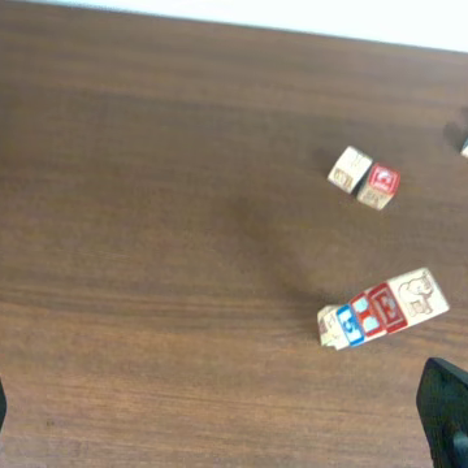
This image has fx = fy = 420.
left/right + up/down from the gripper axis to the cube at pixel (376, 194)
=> 0.172 metres to the right; 0.087 metres down.
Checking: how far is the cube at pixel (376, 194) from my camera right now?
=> 0.449 metres.
